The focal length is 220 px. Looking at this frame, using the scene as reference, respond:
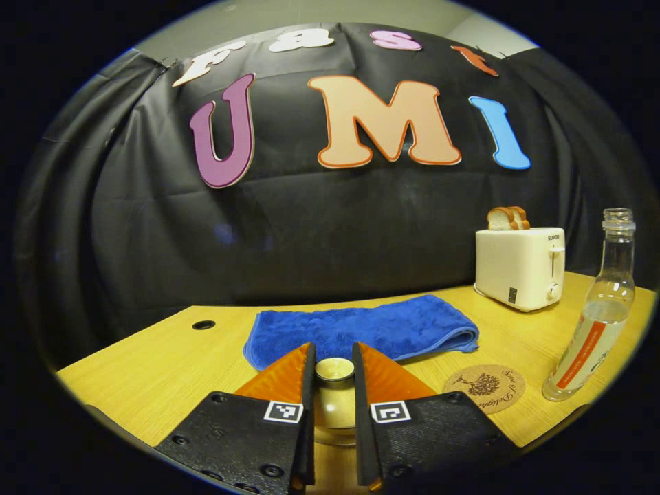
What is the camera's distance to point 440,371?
18.6 centimetres

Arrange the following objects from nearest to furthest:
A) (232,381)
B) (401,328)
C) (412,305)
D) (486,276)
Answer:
(232,381) → (401,328) → (412,305) → (486,276)

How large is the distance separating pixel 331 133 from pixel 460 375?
506mm

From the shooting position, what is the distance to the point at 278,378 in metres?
0.09

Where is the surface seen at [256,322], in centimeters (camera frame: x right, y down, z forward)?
(-11.9, 13.5, 32.3)

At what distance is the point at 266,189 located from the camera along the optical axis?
0.45 meters

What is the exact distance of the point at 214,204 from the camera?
0.47 m

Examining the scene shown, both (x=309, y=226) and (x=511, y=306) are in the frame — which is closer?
(x=511, y=306)

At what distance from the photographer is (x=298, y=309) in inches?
18.30

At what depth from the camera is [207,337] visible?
1.053 ft

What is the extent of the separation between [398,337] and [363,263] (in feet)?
0.80

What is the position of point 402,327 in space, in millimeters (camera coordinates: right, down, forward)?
(97, 122, 271)

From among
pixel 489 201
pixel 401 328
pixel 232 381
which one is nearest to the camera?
pixel 232 381

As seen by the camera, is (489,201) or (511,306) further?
(489,201)

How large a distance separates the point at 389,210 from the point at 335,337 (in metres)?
0.31

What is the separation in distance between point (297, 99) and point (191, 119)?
311 millimetres

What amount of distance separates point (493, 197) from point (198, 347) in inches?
27.55

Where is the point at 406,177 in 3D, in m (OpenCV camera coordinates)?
(0.158, -0.168, 0.425)

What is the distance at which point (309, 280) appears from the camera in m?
0.49

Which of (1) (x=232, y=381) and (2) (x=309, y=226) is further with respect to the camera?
(2) (x=309, y=226)

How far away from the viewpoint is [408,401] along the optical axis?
61mm

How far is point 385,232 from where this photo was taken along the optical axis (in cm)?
45.3

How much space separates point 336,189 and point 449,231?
0.27 m
